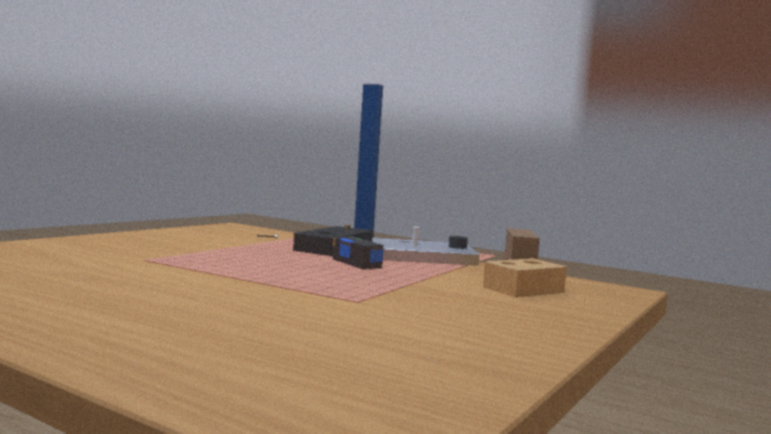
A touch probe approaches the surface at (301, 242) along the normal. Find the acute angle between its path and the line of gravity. 90°
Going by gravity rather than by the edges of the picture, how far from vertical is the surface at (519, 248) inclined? 0°
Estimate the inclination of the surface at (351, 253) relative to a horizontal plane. 90°
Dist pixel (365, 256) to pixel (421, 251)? 104 mm
